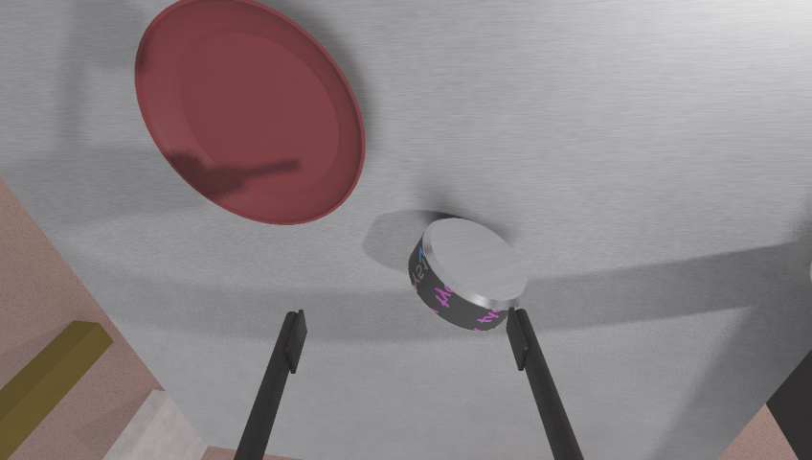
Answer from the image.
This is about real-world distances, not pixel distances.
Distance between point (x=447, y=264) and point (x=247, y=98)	7.2 in
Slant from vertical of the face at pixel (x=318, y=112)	90°
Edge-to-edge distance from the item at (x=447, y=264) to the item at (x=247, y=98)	2.4 in
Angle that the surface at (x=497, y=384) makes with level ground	0°
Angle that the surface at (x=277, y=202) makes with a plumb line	64°
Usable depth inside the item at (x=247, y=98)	0.5 in
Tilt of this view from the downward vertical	38°
